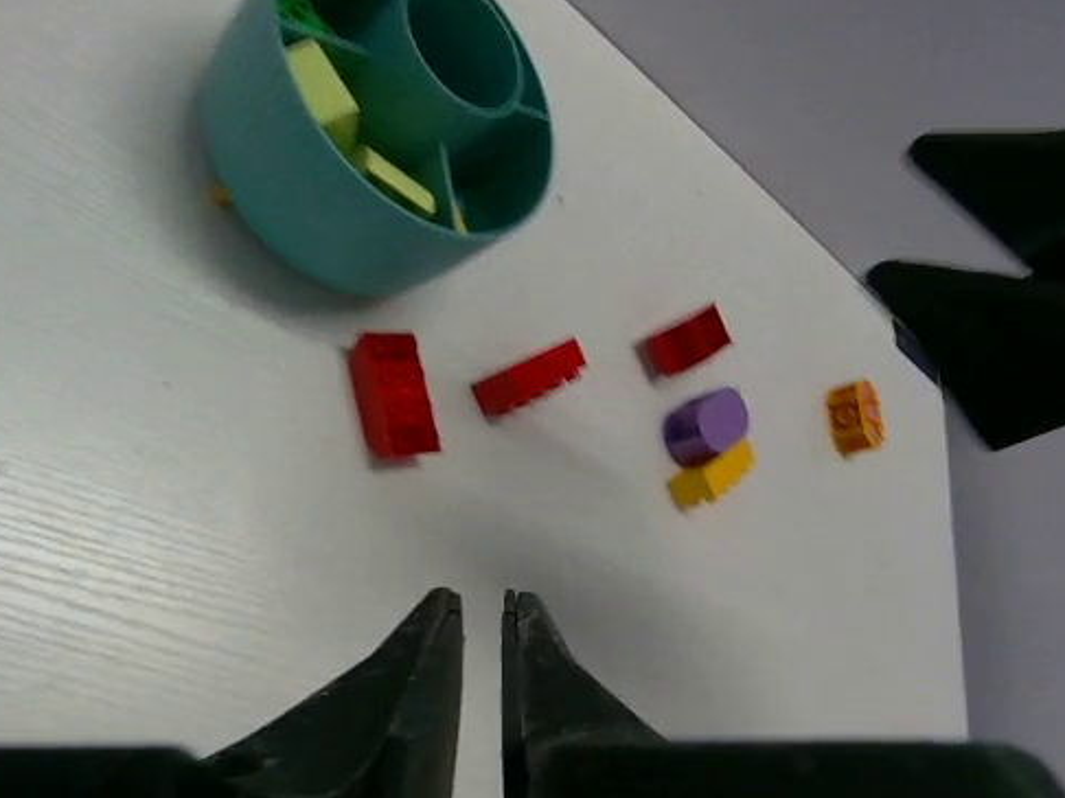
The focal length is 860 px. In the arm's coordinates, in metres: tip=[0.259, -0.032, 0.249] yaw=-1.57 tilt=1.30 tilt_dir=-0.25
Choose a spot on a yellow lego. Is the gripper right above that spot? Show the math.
Yellow lego: pixel (702, 483)
Where the gripper would land: (81, 708)
Offset right in the image ≈ 0.351 m
Offset up in the image ≈ 0.167 m
Image right, in the arm's axes = (cos(yaw), sin(yaw)) = (cos(-1.57), sin(-1.57)) = (0.001, -1.000)
Image up, in the arm's axes = (-sin(yaw), cos(yaw)) = (1.000, 0.001)
Move = offset right × image right + offset up × image up = 0.351 × (0.001, -1.000) + 0.167 × (1.000, 0.001) = (0.167, -0.351) m
Goal = tip + move = (0.259, -0.032) + (0.167, -0.351) = (0.426, -0.383) m
Distance to move = √(0.167² + (-0.351)²) = 0.389 m
Lined up (within 0.02 m)? 0.389 ≥ 0.02, so no
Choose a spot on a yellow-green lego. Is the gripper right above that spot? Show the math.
Yellow-green lego: pixel (391, 176)
Where the gripper would land: (81, 708)
Offset right in the image ≈ 0.063 m
Offset up in the image ≈ 0.216 m
Image right, in the arm's axes = (cos(yaw), sin(yaw)) = (cos(-1.57), sin(-1.57)) = (0.001, -1.000)
Image up, in the arm's axes = (-sin(yaw), cos(yaw)) = (1.000, 0.001)
Move = offset right × image right + offset up × image up = 0.063 × (0.001, -1.000) + 0.216 × (1.000, 0.001) = (0.216, -0.063) m
Goal = tip + move = (0.259, -0.032) + (0.216, -0.063) = (0.475, -0.095) m
Distance to move = √(0.216² + (-0.063)²) = 0.225 m
Lined up (within 0.02 m)? 0.225 ≥ 0.02, so no
